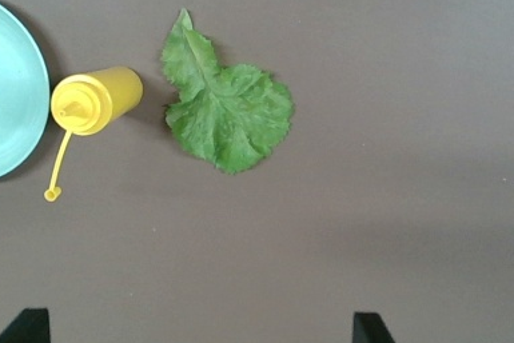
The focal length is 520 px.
**Suppose the yellow squeeze bottle at <96, 99> gets carried past the ruffled lettuce leaf at <227, 104> to its far side. Would it go right or left across the image?**
right

**Right or left: which direction should I push the yellow squeeze bottle at <96, 99> to widen its gap from the photo's centre line?**
left

